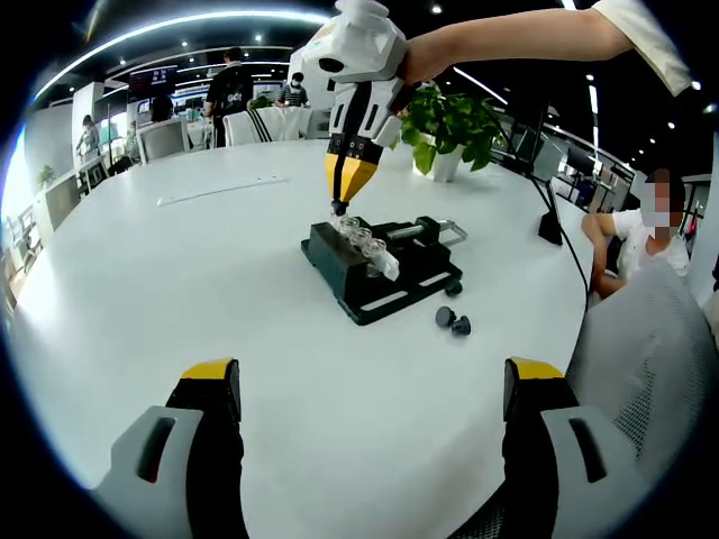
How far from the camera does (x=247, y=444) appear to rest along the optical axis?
9.9cm

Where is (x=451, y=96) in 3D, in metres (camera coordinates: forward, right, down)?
(0.522, 0.236, -0.464)

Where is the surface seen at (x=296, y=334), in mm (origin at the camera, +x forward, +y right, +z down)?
(179, -58, 60)

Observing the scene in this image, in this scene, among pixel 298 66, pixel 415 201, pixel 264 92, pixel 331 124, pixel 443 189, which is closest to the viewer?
pixel 331 124

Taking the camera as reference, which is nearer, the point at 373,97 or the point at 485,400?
the point at 485,400

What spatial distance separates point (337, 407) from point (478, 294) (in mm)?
197

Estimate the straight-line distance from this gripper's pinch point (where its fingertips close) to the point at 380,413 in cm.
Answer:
4.9

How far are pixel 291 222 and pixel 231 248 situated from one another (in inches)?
3.89

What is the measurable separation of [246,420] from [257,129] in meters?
1.126

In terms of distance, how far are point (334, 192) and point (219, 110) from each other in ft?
7.261

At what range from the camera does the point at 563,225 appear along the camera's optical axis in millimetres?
601

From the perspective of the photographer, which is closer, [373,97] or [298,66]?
[373,97]

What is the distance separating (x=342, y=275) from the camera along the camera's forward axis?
0.201 metres

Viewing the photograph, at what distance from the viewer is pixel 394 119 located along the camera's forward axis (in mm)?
182

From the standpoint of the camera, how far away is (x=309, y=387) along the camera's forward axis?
0.471ft

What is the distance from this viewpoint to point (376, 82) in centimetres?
17.3

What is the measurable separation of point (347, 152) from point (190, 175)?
0.556m

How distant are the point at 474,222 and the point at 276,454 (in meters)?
0.471

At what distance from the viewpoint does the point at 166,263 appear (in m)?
0.214

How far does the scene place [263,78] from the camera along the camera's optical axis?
415.2cm

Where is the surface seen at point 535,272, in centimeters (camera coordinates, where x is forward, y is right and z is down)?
(31.6, 27.4, 2.0)

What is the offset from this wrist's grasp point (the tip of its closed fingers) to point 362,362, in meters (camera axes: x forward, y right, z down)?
(0.052, -0.007, 0.018)

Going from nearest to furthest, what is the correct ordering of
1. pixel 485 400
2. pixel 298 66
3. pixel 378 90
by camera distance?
pixel 485 400
pixel 378 90
pixel 298 66

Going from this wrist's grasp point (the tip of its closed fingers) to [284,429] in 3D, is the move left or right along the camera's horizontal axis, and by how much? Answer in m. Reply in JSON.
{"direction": "left", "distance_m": 0.056}

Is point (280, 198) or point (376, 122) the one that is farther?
point (280, 198)

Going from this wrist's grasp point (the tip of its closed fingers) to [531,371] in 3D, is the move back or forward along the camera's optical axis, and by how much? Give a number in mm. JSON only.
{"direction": "back", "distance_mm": 37}

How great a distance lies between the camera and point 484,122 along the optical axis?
20.08 inches
